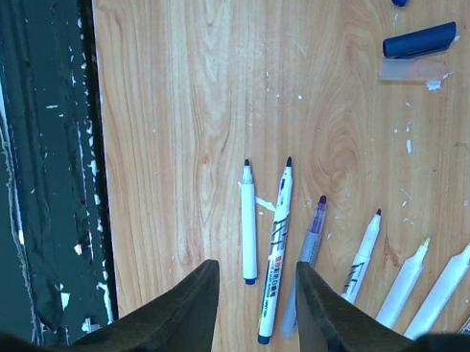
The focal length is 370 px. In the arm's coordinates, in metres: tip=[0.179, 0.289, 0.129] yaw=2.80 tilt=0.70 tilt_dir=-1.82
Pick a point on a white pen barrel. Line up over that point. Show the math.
White pen barrel: pixel (248, 200)
Going straight down, the gripper lands at: (274, 224)
Offset right in the picture: about -0.018 m
Offset up in the picture: about 0.015 m
Picture right, in the arm's axes = (cos(yaw), sin(yaw)) = (cos(2.80), sin(2.80)) = (-0.942, 0.335)
Picture up, in the arm's axes = (-sin(yaw), cos(yaw)) = (-0.335, -0.942)
Move = offset right * picture right + offset up * picture up = -0.018 * (-0.942, 0.335) + 0.015 * (-0.335, -0.942) = (0.012, -0.020) m
New position = tip + move = (0.179, 0.289) + (0.012, -0.020) = (0.191, 0.269) m
Distance to move = sqrt(0.012^2 + (-0.020)^2) = 0.023 m
Lined up already (within 0.02 m)? 0.023 >= 0.02, so no
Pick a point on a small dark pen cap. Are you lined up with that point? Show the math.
Small dark pen cap: pixel (434, 39)
Going straight down, the gripper lands at: (274, 224)
Offset right in the picture: about 0.095 m
Offset up in the picture: about 0.114 m
Picture right, in the arm's axes = (cos(yaw), sin(yaw)) = (cos(2.80), sin(2.80)) = (-0.942, 0.335)
Picture up, in the arm's axes = (-sin(yaw), cos(yaw)) = (-0.335, -0.942)
Move = offset right * picture right + offset up * picture up = 0.095 * (-0.942, 0.335) + 0.114 * (-0.335, -0.942) = (-0.128, -0.076) m
New position = tip + move = (0.179, 0.289) + (-0.128, -0.076) = (0.051, 0.213) m
Distance to move = sqrt((-0.128)^2 + (-0.076)^2) = 0.149 m
Lined up (within 0.02 m)? 0.149 >= 0.02, so no
